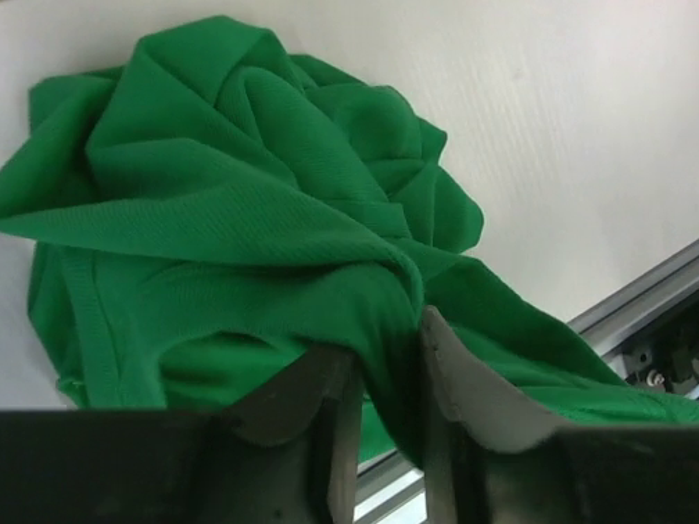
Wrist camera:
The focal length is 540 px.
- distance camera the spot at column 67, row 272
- roughly 21.6cm
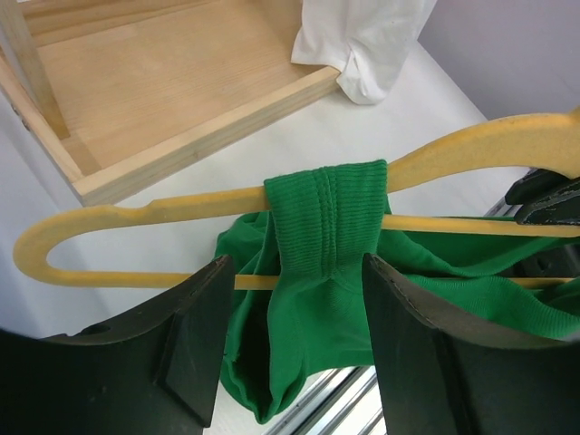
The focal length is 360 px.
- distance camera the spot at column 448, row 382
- roughly 6.3cm
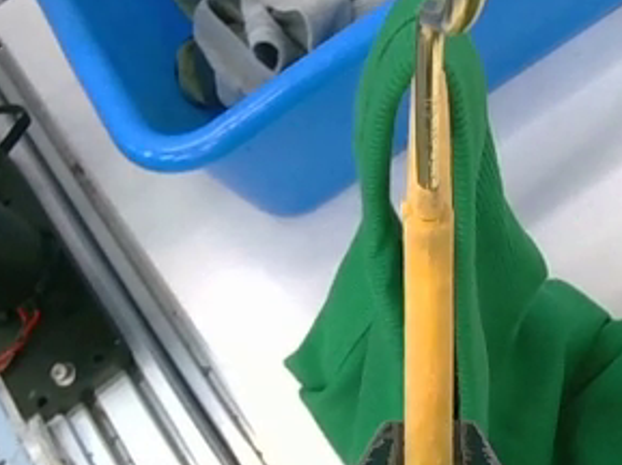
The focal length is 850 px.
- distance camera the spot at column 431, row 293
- roughly 10.9cm
